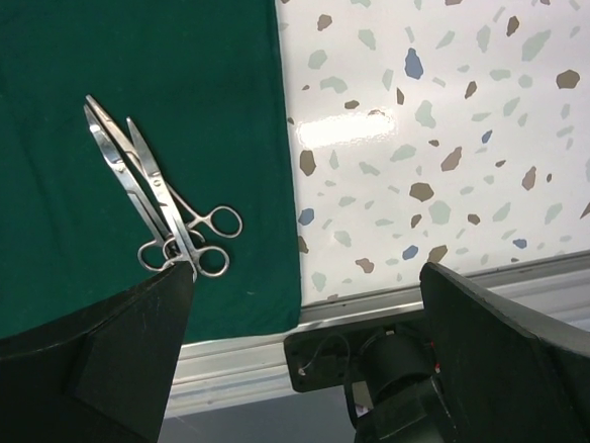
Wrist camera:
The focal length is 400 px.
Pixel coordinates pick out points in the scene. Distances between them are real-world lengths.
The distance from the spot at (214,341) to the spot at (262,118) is 20.8 centimetres.
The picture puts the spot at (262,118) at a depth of 28.4 centimetres.
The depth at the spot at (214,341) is 36.8 centimetres.
